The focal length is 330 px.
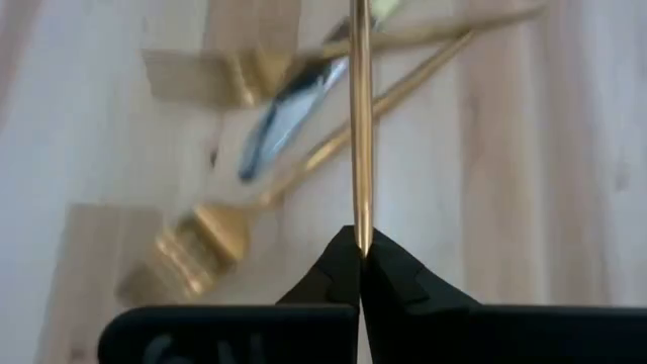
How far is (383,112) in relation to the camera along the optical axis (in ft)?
0.541

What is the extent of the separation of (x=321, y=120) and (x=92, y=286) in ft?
0.397

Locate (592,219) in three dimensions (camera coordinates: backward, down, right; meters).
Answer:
(-0.169, 0.020, 0.137)

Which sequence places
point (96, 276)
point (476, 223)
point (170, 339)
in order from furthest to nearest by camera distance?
point (476, 223) > point (96, 276) > point (170, 339)

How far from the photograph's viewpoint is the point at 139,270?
13.6cm

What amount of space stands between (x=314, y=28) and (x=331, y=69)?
2.4 cm

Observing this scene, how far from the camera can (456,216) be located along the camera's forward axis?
0.159m

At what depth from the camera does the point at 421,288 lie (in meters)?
0.065

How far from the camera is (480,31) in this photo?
18.3 centimetres

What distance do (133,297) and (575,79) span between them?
0.250 metres

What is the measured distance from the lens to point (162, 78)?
0.153 metres

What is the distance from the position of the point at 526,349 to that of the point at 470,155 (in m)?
0.145

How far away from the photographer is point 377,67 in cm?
16.9

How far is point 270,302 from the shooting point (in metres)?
0.140

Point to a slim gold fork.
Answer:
(361, 121)

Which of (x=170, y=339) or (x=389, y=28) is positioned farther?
(x=389, y=28)

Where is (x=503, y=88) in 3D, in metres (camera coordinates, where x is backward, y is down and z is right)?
(-0.178, -0.051, 0.095)

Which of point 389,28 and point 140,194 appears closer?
point 140,194
